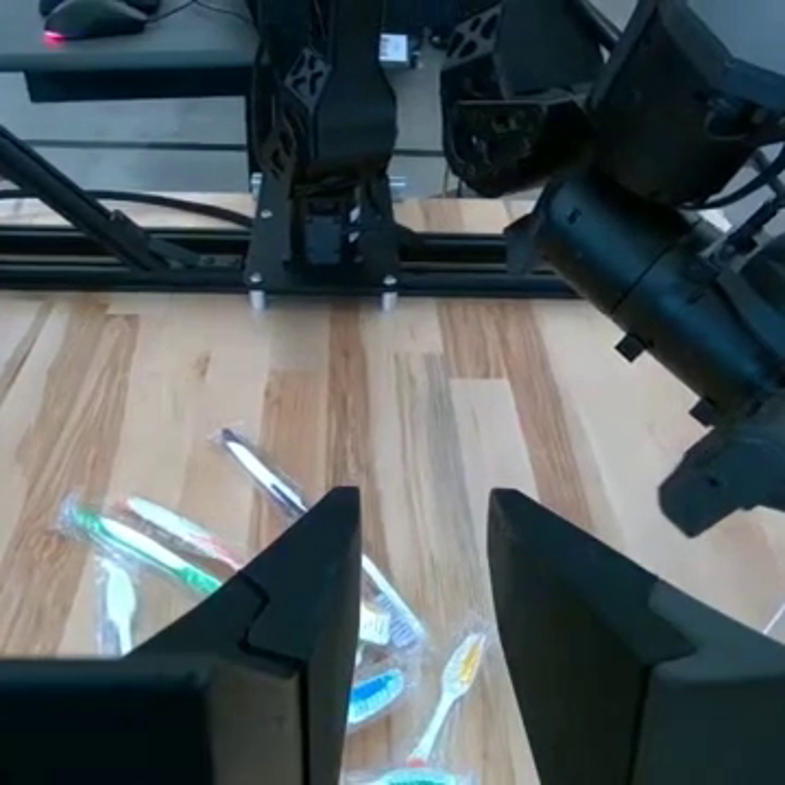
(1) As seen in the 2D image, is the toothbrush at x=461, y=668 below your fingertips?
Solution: yes
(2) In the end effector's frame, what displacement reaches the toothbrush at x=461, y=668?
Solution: right by 40 mm; down by 195 mm; forward by 184 mm
